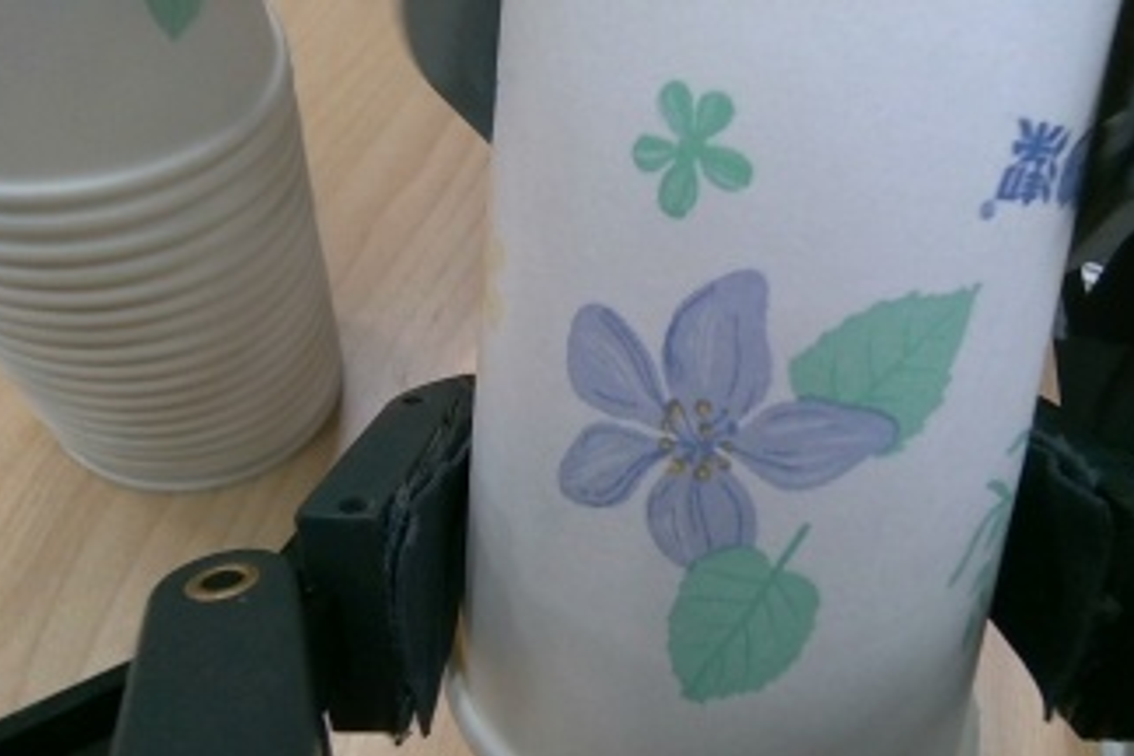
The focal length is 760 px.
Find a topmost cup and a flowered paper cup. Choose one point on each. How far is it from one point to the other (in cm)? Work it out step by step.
Topmost cup: pixel (152, 120), depth ≈ 11.4 cm
Flowered paper cup: pixel (789, 166), depth ≈ 5.3 cm
Offset across the image ≈ 8.8 cm
Depth offset = 11.4 − 5.3 = 6.1 cm
Distance = √(offset across the image² + depth offset²) = √(8.8² + 6.1²) = 10.7 cm
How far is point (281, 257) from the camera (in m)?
0.154
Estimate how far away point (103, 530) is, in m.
0.178
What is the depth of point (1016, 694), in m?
0.202
